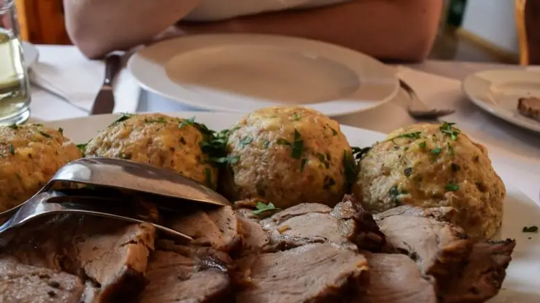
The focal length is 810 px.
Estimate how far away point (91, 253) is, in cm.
46.7
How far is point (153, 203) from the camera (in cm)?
49.0
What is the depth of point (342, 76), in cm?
73.8
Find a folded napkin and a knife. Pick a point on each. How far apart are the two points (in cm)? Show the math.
Folded napkin: at (81, 78), depth ≈ 76.1 cm
Knife: at (107, 86), depth ≈ 71.6 cm
Offset in the image plane ≈ 3.4 cm
Depth offset = 76.1 − 71.6 = 4.5 cm
Total distance = √(offset in the image plane² + depth offset²) = √(3.4² + 4.5²) = 5.6 cm
